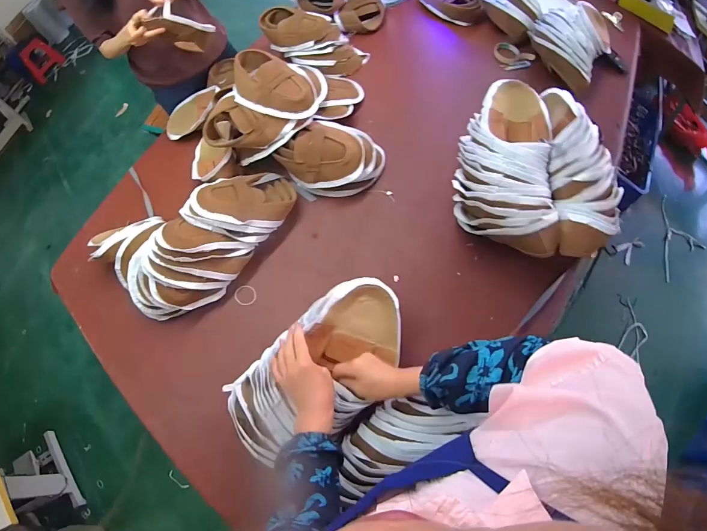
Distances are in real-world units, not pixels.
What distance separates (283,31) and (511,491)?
1.099m

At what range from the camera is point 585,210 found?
0.609 meters

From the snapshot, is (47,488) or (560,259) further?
(47,488)

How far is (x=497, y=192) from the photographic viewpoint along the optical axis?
0.664 meters

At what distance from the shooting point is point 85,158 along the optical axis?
1.770 meters

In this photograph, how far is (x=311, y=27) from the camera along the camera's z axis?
2.854ft

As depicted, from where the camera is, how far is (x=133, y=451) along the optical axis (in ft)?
4.471

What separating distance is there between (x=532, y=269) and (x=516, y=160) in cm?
24.4

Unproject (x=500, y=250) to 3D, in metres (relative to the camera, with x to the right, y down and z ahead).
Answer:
(0.321, -0.026, 0.758)

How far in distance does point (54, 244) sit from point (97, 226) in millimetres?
1363

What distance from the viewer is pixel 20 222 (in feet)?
5.683

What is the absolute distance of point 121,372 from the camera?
779mm

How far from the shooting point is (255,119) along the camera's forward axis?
0.739m

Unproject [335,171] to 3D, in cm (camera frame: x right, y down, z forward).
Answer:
(-3.7, -20.5, 79.4)

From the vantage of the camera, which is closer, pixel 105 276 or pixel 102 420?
pixel 105 276

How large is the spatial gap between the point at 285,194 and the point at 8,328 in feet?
6.864

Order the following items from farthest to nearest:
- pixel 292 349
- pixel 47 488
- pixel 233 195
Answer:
1. pixel 47 488
2. pixel 233 195
3. pixel 292 349

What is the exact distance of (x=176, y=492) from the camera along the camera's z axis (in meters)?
1.319

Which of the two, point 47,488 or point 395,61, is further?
point 47,488

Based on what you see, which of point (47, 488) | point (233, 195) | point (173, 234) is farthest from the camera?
point (47, 488)

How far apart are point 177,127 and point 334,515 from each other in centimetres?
103.7

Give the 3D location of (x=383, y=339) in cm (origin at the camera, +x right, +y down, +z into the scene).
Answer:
(5.8, 13.3, 66.4)

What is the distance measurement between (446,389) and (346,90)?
30.10 inches
